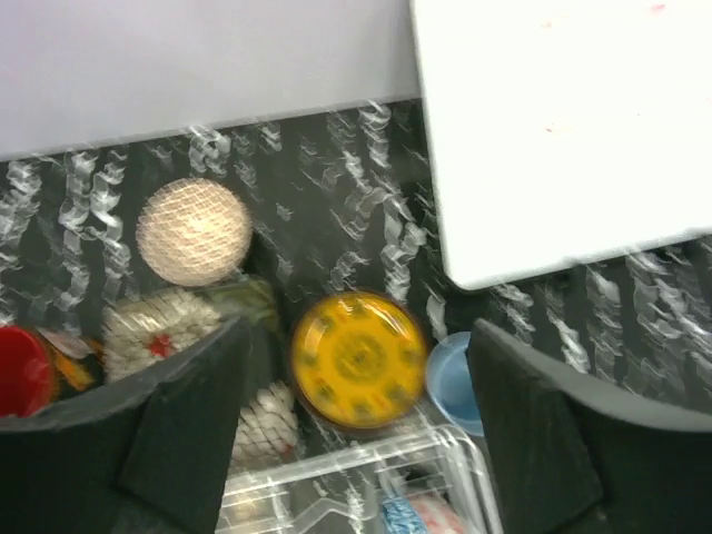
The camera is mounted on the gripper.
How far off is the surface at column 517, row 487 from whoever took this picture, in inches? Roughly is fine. 4in.
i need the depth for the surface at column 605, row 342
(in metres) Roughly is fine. 0.48m.
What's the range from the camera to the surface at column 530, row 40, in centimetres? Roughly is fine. 38cm.
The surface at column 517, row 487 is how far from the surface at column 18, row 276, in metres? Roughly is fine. 0.61m.
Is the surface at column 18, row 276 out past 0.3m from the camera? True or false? True.
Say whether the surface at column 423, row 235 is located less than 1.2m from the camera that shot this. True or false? True.
